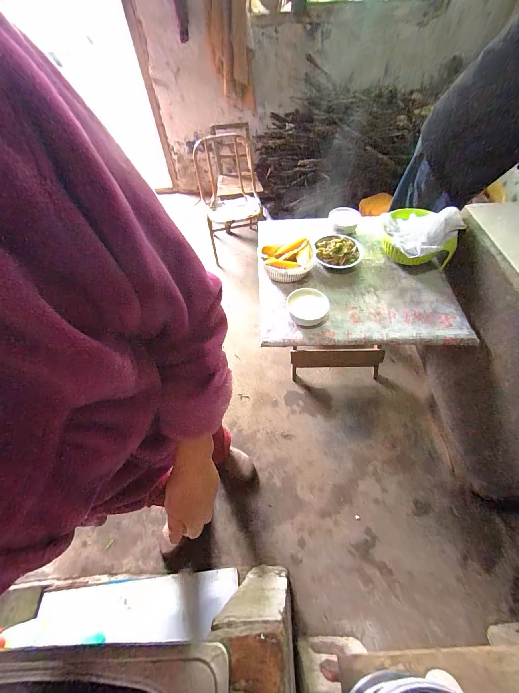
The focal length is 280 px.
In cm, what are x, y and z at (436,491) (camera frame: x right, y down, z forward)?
(70.2, 57.5, 109.4)

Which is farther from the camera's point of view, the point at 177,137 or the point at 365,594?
the point at 177,137

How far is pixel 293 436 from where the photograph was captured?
1222mm

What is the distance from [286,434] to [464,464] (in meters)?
0.716

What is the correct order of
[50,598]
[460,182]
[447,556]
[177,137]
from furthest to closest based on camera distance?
1. [177,137]
2. [460,182]
3. [447,556]
4. [50,598]

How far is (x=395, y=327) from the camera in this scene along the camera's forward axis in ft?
2.909

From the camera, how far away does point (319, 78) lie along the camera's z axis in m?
1.700

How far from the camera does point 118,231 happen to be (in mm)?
158

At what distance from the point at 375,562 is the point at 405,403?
0.648m

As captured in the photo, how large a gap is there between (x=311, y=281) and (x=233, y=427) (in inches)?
28.30

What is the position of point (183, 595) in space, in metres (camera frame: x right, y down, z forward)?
(-0.231, 0.755, 0.838)

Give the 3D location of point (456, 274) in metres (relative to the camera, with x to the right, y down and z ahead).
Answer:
(0.678, -0.247, 0.948)

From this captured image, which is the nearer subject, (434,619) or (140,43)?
(434,619)

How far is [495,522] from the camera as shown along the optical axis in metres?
1.011

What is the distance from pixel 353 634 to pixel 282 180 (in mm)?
2250

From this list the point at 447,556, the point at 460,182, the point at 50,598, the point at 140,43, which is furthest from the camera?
the point at 140,43

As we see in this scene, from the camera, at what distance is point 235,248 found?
1.860m

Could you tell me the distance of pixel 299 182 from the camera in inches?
70.19

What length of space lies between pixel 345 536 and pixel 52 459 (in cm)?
112.8

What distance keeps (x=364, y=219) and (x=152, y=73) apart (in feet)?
5.834

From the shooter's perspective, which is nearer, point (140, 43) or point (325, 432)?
point (325, 432)

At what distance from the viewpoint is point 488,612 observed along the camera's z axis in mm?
916

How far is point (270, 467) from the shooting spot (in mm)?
1160
